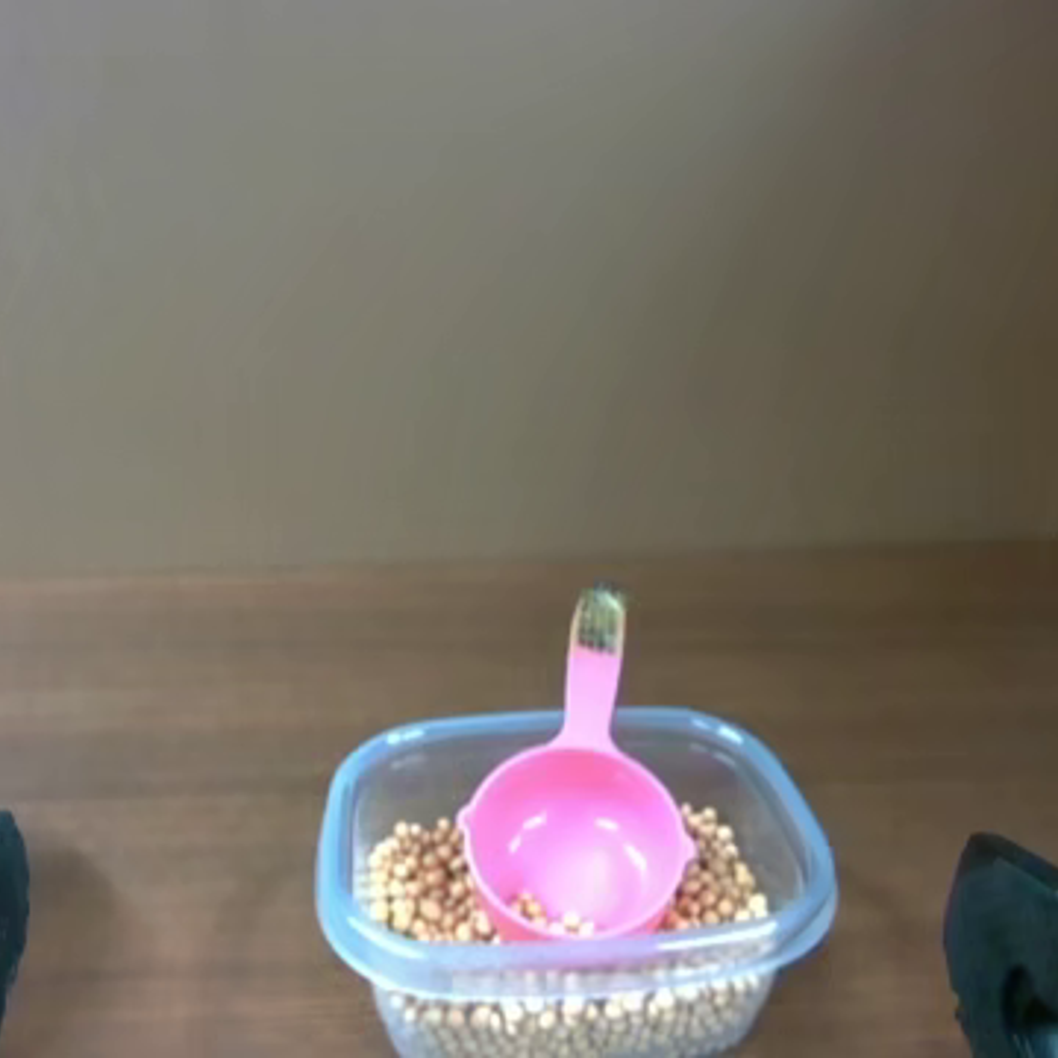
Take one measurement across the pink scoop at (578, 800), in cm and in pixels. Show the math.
Physical size ≈ 6.8 cm
Edges: (467, 845), (647, 773)
Size in pixels = √((647 - 467)² + (845 - 773)²) = 194 px
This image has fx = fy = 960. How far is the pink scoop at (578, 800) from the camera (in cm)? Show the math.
Depth = focal length · physical size / size in pixels = 960 · 6.8 / 194 = 33.6 cm
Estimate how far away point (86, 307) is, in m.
0.566
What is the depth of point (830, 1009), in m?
0.329
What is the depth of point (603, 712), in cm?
35.7
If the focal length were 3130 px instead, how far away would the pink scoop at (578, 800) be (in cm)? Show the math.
Depth = focal length · physical size / size in pixels = 3130 · 6.8 / 194 = 109.7 cm
